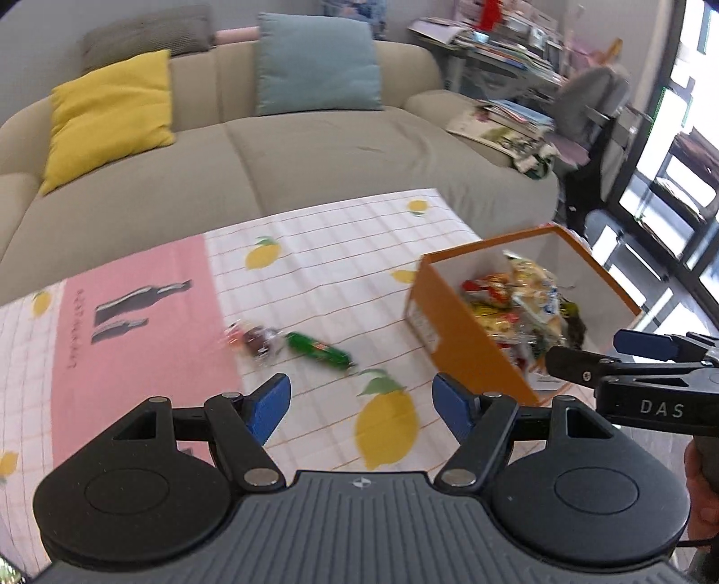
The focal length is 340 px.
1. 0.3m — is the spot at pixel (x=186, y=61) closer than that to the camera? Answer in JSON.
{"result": false}
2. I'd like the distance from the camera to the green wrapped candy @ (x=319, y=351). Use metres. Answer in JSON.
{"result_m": 0.390}
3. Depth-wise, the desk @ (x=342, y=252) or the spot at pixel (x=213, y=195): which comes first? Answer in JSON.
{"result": "desk @ (x=342, y=252)"}
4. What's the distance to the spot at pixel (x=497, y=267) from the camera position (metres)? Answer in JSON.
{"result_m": 0.484}
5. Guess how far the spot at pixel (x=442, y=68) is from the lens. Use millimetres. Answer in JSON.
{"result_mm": 1312}
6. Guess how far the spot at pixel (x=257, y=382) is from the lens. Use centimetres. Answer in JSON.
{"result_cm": 37.4}
